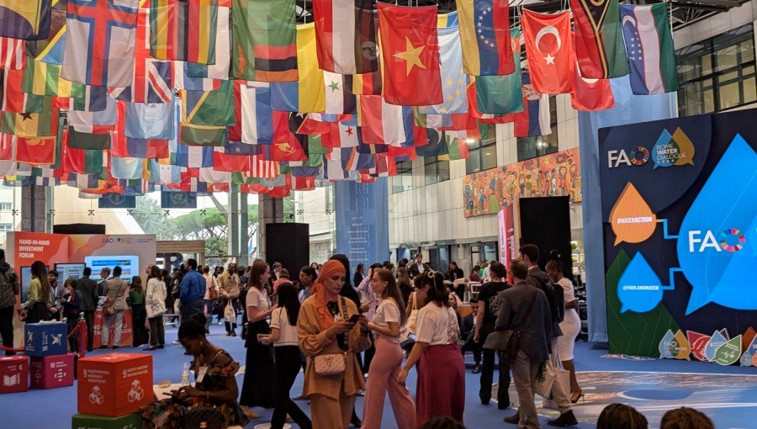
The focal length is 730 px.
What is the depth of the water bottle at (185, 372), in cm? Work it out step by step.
Endpoints: (185, 362), (185, 385)
True size ≈ 16.4 cm
Size in the image = 385 - 362 = 23 px
Distance from the camera = focal length · true size / size in the image = 730 · 16.4 / 23 = 520.5 cm
